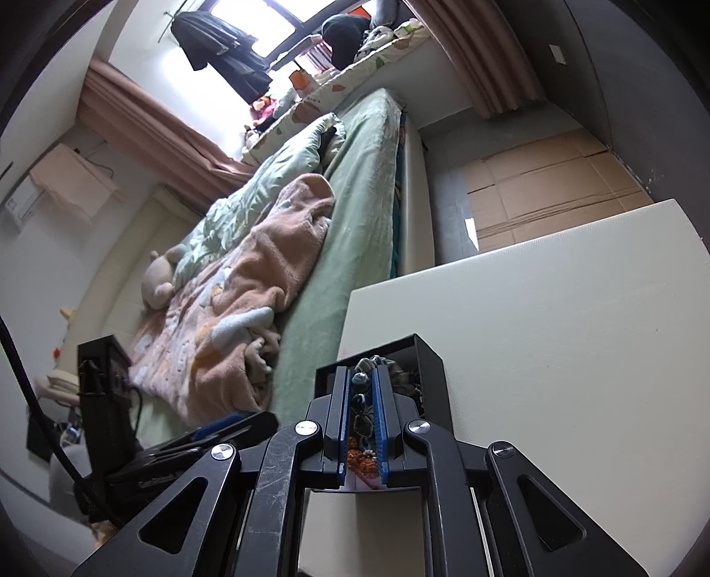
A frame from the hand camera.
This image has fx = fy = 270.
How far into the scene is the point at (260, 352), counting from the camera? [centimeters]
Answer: The depth is 38.3 centimeters.
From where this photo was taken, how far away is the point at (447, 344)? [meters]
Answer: Close to 0.241 meters.
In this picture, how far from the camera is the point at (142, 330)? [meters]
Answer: 1.277 meters.
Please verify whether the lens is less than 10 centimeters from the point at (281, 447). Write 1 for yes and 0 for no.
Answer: 1
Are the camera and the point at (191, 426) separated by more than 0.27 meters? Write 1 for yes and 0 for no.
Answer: 1
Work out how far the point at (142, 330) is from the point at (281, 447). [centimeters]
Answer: About 177.7 centimeters.
